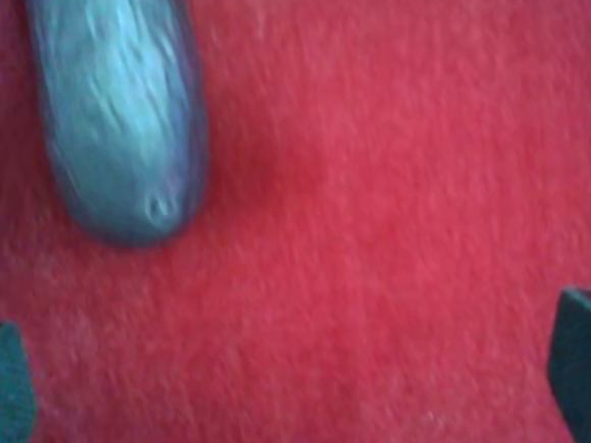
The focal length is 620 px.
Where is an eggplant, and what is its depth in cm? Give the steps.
Position in the image: (125, 117)
Edge pixels: (41, 106), (202, 82)
Size in the image = √((202 - 41)² + (106 - 82)²) = 163 px
Actual size ≈ 4.2 cm
Distance = focal length × actual size / size in the image = 620 × 4.2 / 163 = 16.0 cm
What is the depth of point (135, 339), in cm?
21.1
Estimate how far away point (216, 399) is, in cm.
21.9
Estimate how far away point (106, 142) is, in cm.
16.3
